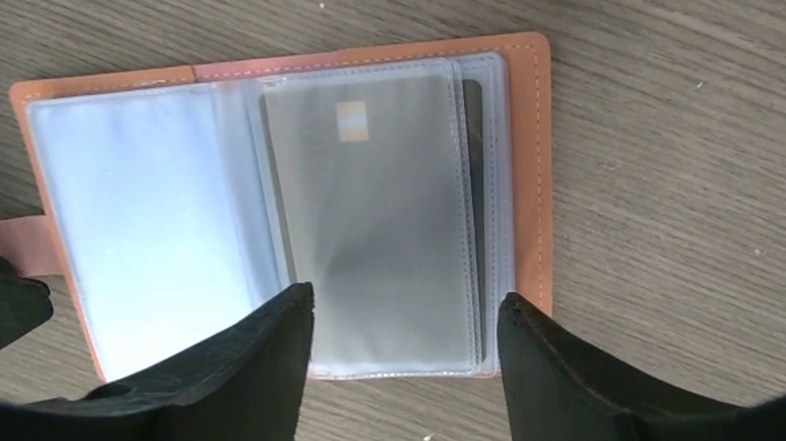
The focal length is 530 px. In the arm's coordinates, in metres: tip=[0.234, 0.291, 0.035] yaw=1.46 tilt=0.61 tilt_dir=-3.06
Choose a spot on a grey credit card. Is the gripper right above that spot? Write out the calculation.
Grey credit card: at (372, 227)
Where the gripper would land: (407, 290)
Offset right in the image ≈ -0.010 m
Offset up in the image ≈ 0.020 m
Image right, in the arm's axes = (cos(yaw), sin(yaw)) = (cos(1.46), sin(1.46)) = (0.111, 0.994)
Image up, in the arm's axes = (-sin(yaw), cos(yaw)) = (-0.994, 0.111)
Move = offset right × image right + offset up × image up = -0.010 × (0.111, 0.994) + 0.020 × (-0.994, 0.111) = (-0.021, -0.008) m
New position = tip + move = (0.234, 0.291) + (-0.021, -0.008) = (0.213, 0.283) m
Distance to move = √((-0.021)² + (-0.008)²) = 0.022 m
Lined up (within 0.02 m)? 0.022 ≥ 0.02, so no
